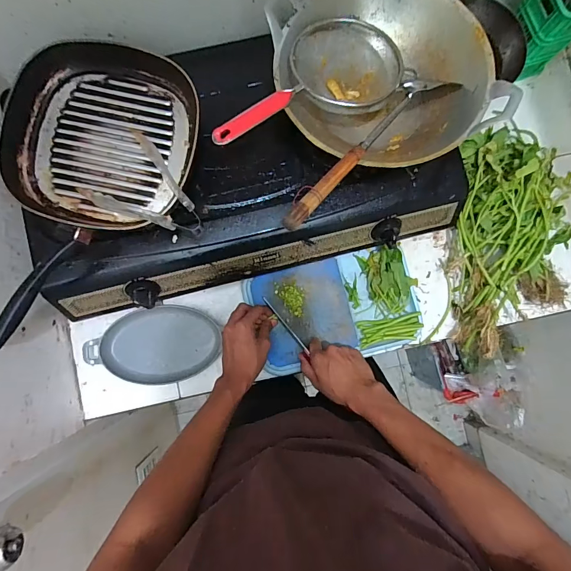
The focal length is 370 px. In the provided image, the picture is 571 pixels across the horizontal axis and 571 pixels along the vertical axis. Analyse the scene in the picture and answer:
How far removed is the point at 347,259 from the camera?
0.700 m

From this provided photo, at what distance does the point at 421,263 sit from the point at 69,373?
0.680m

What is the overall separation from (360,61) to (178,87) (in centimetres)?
28.1

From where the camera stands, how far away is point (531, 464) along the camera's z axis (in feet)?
3.621

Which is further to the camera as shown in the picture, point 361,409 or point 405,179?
point 405,179

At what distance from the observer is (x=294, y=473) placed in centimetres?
34.6

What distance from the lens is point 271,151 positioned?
0.592 m

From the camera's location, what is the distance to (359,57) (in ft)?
1.845

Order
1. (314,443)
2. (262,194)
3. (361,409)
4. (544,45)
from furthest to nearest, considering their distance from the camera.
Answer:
(544,45) → (262,194) → (361,409) → (314,443)

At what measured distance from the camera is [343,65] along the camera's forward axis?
0.558 m

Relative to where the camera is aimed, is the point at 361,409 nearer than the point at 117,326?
Yes

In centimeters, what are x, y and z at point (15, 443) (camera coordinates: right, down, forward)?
(-36.6, 21.5, 49.9)

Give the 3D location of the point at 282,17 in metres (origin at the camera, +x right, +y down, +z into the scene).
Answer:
(-0.004, -0.376, 0.516)

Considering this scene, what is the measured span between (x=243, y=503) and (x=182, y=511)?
0.103 m

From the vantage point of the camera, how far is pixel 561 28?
62.4cm

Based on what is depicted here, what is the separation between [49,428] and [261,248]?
430 mm

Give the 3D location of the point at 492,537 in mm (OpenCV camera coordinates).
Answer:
(200, 245, 357)

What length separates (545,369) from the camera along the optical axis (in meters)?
1.018

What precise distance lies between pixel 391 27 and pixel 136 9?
0.396m

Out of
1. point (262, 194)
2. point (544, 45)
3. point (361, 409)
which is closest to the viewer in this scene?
point (361, 409)

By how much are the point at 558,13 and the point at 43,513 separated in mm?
1215

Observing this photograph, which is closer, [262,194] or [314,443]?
[314,443]

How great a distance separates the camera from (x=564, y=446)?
3.279ft
